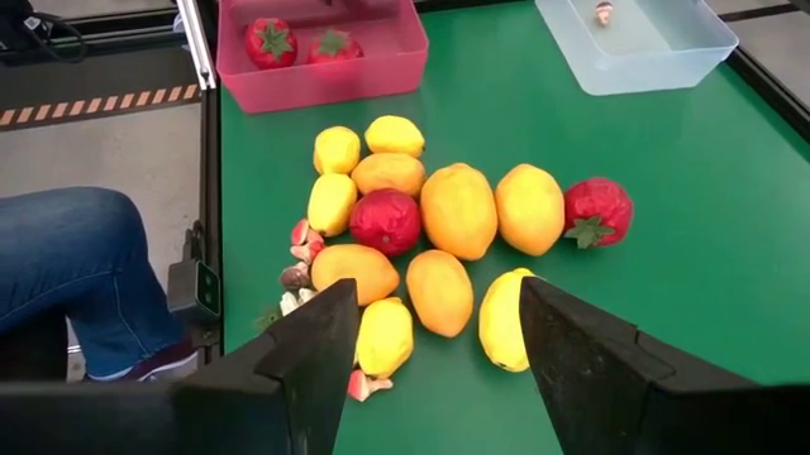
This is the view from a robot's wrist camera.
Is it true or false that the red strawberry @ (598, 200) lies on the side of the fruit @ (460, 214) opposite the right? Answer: false
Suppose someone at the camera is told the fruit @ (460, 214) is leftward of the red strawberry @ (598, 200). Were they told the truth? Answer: yes
